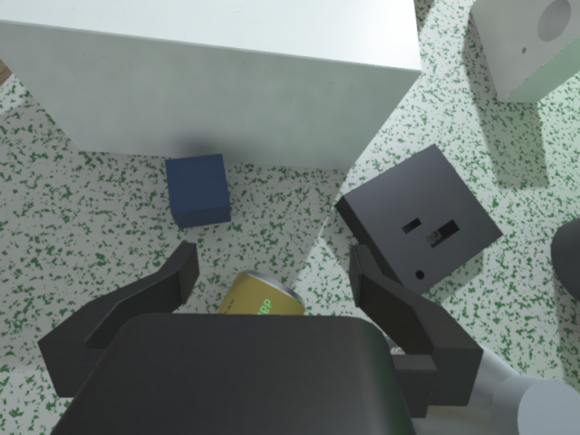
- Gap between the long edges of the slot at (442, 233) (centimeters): 1.0
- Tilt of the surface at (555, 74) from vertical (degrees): 0
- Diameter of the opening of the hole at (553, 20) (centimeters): 3.2
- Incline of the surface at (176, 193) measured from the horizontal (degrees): 0
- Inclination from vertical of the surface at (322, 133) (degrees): 0
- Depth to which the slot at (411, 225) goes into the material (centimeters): 1.2
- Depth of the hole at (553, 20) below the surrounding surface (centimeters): 1.2
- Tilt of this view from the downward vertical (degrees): 19
